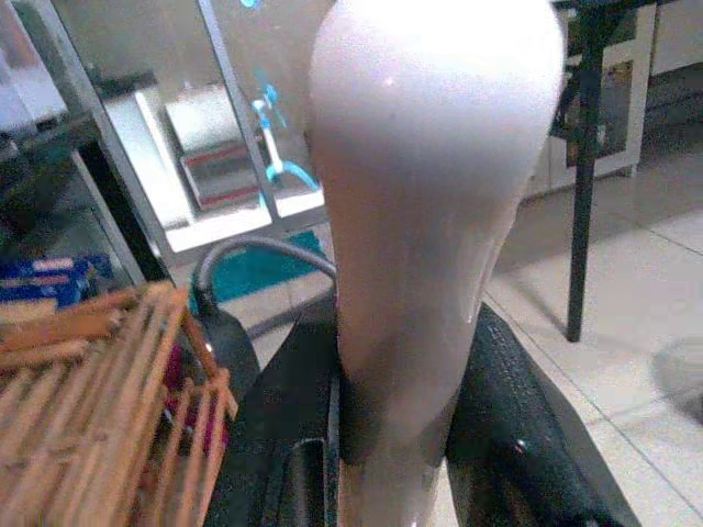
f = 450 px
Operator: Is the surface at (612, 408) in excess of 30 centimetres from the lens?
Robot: yes
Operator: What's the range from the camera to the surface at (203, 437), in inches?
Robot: 28 inches
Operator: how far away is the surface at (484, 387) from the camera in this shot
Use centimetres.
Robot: 6 centimetres
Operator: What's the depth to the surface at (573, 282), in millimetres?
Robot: 899 millimetres
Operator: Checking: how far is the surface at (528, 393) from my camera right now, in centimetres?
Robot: 6 centimetres
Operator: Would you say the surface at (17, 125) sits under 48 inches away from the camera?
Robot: yes
